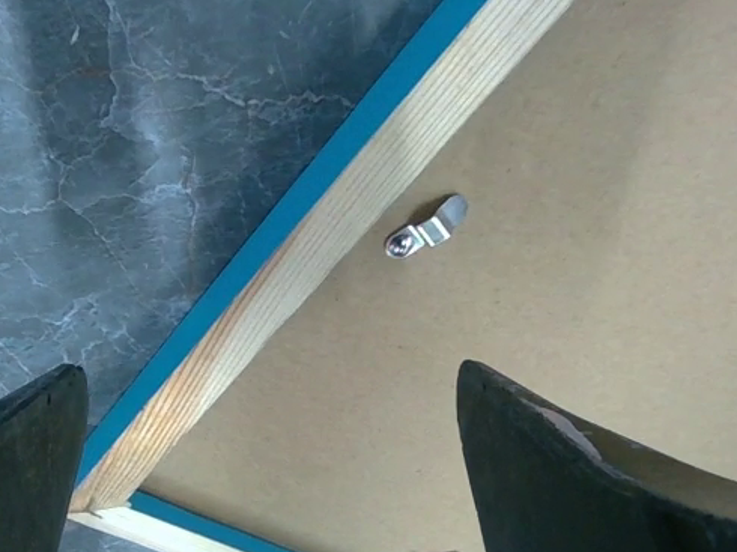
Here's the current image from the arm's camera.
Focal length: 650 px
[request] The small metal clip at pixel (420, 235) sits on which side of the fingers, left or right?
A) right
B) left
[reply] A)
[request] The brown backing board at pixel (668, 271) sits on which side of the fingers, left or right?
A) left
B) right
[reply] B)
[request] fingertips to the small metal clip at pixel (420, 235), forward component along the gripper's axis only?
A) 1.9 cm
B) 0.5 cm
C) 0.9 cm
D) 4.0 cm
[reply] D)
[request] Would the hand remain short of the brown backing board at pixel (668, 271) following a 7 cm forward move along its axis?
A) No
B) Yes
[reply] A)
